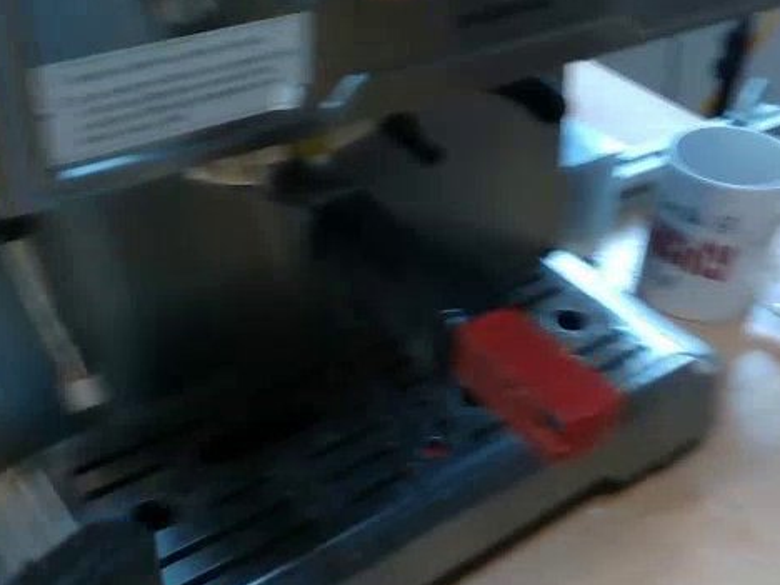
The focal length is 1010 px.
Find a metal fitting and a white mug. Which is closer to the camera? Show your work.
Metal fitting: pixel (762, 110), depth ≈ 80.3 cm
White mug: pixel (734, 222), depth ≈ 57.4 cm
Compare the depths: 57.4 < 80.3
Answer: white mug
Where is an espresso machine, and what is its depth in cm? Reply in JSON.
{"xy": [262, 85], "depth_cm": 26.5}
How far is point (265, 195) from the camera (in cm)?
33.8
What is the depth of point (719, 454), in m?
0.526
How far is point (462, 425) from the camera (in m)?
0.450
